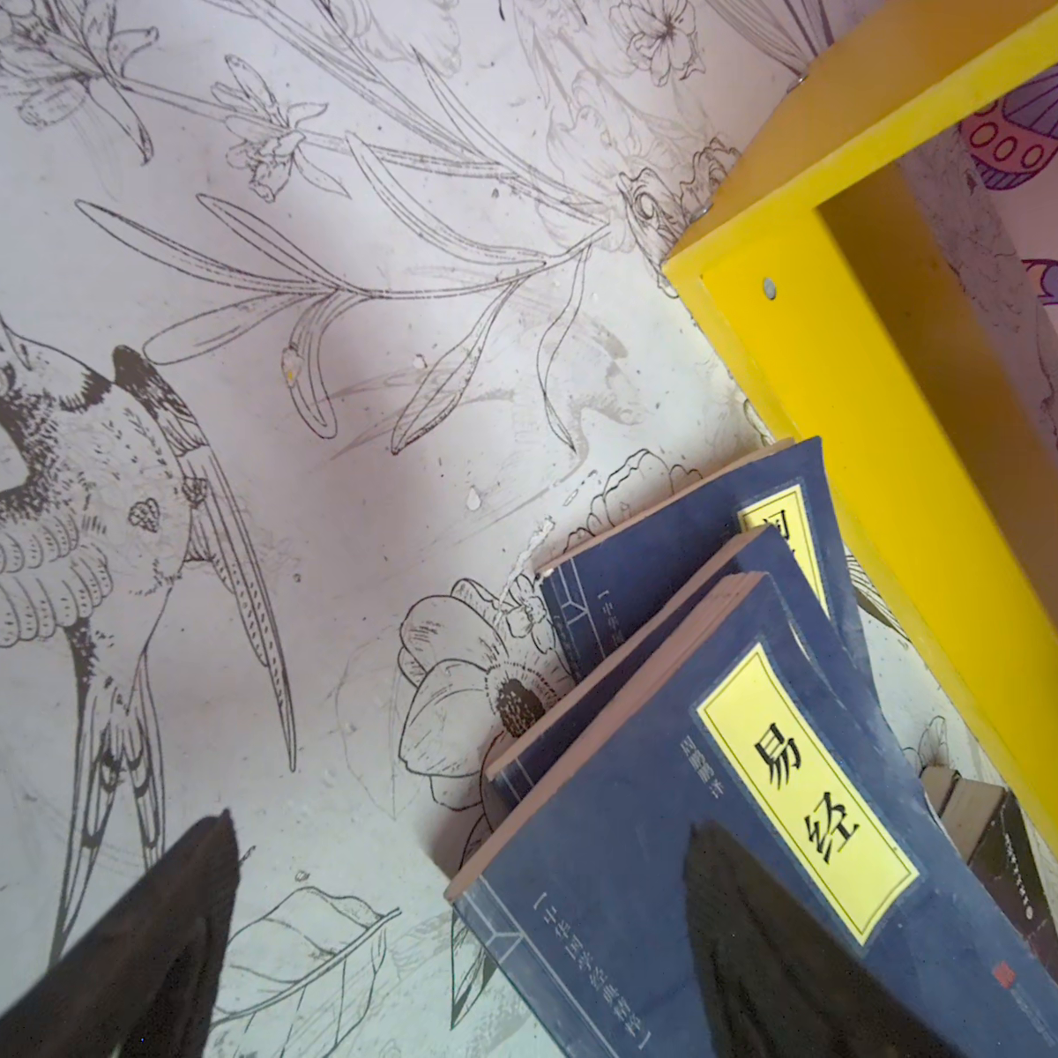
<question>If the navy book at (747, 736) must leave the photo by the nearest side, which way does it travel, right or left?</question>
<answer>right</answer>
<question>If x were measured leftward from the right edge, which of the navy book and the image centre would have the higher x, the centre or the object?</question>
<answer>the centre</answer>
